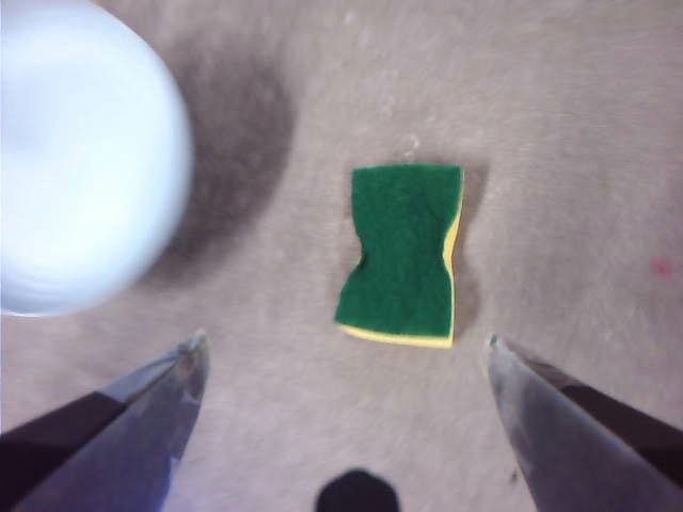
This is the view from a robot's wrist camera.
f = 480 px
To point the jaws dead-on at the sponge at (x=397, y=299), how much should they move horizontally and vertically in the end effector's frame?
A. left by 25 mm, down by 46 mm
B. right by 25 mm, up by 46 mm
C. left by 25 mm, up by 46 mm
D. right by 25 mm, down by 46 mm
D.
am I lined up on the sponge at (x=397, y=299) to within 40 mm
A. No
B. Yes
A.
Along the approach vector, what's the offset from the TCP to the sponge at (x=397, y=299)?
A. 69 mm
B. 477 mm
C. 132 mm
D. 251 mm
C.
